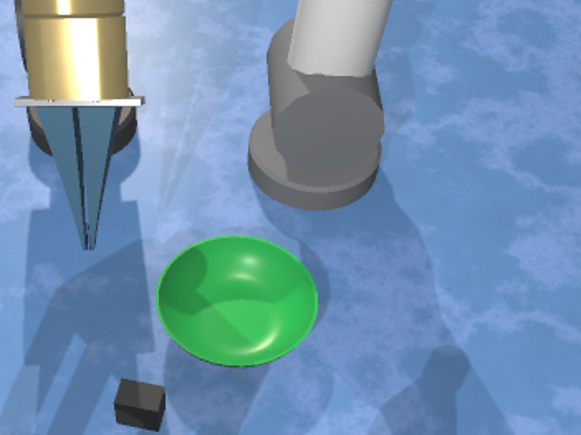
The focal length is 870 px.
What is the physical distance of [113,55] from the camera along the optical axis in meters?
0.63

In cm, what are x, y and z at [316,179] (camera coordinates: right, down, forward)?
(2.6, -3.8, 89.6)

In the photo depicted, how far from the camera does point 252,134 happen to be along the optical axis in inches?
36.74

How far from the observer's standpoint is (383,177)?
95.6 centimetres

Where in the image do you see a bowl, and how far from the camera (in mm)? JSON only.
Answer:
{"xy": [235, 301], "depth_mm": 823}

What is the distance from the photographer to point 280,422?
746 millimetres

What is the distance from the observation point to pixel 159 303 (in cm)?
77.7

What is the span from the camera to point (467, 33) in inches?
44.63

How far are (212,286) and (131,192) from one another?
6.00 inches

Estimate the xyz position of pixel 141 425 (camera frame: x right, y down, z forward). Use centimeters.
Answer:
(-12.7, 17.8, 72.5)

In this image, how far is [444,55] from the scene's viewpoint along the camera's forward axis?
1.10 metres

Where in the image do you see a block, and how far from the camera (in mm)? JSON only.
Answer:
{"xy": [139, 404], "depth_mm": 704}

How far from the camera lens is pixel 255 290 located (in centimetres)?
83.5
